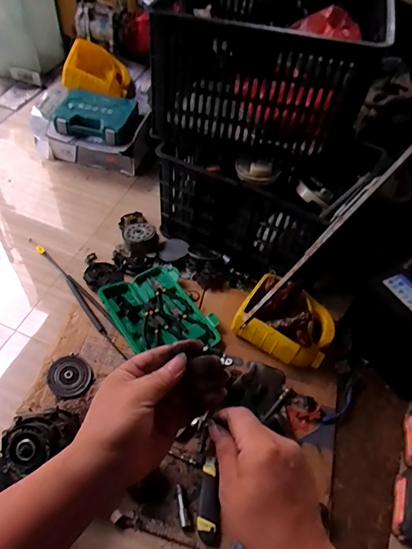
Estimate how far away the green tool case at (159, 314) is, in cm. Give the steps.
Edge pixels: (110, 318), (217, 319)
True size ≈ 28.5 cm
Size in pixels = sqrt((217 - 110)^2 + (319 - 318)^2) = 107 px
Focal length ≈ 400 px
Depth = focal length * true size / size in pixels = 400 * 28.5 / 107 = 106.5 cm
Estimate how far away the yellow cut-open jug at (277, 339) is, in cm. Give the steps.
Edge pixels: (246, 296), (328, 346)
True size ≈ 23.4 cm
Size in pixels = sqrt((328 - 246)^2 + (346 - 296)^2) = 96 px
Depth = focal length * true size / size in pixels = 400 * 23.4 / 96 = 97.5 cm
